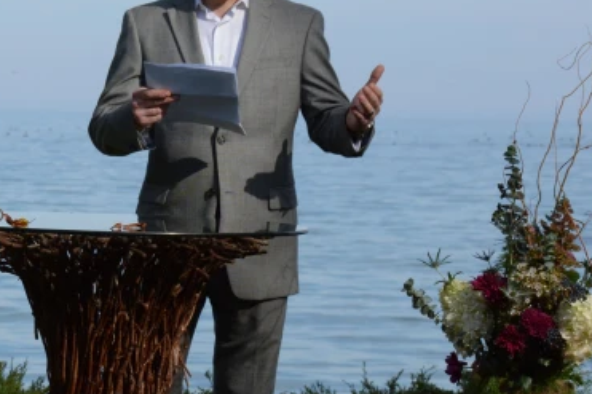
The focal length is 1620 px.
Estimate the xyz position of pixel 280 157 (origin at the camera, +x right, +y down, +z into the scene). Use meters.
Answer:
(-0.05, -0.13, 5.35)

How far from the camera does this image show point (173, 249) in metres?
4.64

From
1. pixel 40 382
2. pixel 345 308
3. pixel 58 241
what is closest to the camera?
pixel 58 241

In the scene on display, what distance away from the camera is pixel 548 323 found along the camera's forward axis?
15.7ft

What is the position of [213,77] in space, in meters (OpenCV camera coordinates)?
(-0.24, -0.34, 4.64)

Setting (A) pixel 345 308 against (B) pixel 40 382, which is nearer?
(B) pixel 40 382

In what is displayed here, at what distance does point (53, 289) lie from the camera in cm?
472

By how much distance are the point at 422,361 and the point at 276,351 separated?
8371mm

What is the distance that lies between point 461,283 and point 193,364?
8.50 m

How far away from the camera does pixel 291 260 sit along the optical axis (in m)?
5.33

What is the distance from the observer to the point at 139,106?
4758mm

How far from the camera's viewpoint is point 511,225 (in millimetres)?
4945

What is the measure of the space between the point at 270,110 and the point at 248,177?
0.24 meters

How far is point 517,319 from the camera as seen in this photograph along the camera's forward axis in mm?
4862

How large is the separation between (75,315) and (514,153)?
1424 mm

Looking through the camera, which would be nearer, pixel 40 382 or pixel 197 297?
pixel 197 297

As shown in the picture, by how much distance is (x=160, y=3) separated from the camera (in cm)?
543

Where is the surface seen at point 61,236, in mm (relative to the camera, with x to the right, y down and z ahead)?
(-668, 113, 4601)

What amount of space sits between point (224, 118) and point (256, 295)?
746mm

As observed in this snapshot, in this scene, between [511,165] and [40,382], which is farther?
[40,382]

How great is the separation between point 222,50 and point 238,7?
15cm

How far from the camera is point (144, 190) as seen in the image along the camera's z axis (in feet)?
17.5

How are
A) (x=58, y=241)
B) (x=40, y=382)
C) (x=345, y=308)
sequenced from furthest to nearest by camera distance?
(x=345, y=308) → (x=40, y=382) → (x=58, y=241)
